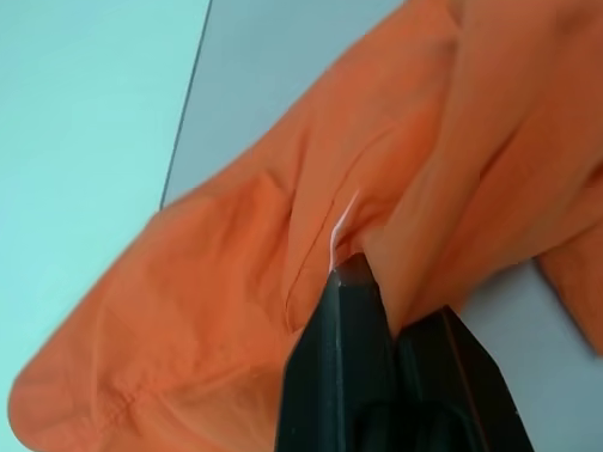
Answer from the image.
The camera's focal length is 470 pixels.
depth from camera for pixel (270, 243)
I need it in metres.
0.140 metres
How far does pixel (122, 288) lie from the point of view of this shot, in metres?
0.157 metres
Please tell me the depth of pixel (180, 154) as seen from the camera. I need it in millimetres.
245 millimetres
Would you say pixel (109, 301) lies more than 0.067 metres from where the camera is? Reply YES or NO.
YES
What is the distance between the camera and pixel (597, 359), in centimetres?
14.7 centimetres
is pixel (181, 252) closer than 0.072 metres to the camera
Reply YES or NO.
NO
